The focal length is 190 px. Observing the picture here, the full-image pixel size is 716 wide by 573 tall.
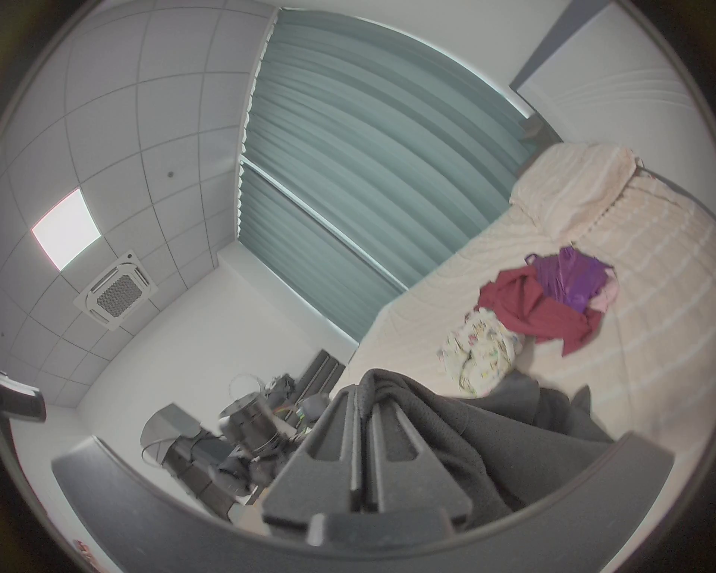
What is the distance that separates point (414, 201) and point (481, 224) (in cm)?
57.2

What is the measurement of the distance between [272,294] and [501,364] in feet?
10.358

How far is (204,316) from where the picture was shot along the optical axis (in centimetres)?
263.2

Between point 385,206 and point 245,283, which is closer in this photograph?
point 385,206

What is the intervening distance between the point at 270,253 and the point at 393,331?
7.985ft

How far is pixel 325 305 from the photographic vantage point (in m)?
3.028

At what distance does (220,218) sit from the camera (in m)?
2.439

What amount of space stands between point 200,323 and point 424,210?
3483 millimetres

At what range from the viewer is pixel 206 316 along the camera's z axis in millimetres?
2647

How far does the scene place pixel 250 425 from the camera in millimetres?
199

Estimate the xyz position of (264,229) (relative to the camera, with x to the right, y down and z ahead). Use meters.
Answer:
(-1.356, -0.840, 2.591)

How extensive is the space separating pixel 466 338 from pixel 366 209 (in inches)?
59.42

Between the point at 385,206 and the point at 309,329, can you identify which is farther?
the point at 309,329

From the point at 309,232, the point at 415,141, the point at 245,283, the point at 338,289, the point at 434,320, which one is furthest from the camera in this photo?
the point at 245,283

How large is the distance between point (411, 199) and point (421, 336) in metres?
1.126

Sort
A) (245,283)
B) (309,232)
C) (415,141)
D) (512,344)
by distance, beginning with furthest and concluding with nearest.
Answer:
(245,283), (309,232), (415,141), (512,344)

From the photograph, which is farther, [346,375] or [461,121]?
[346,375]

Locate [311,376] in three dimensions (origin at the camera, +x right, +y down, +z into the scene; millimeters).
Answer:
(-679, 1328, 2660)

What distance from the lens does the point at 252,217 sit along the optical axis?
8.417 ft

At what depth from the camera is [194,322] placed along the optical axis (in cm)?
251.0

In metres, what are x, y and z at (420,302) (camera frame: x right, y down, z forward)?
(0.421, 0.102, 1.243)

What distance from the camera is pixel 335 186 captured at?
171.7 cm

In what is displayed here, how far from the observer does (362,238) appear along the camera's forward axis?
1952mm
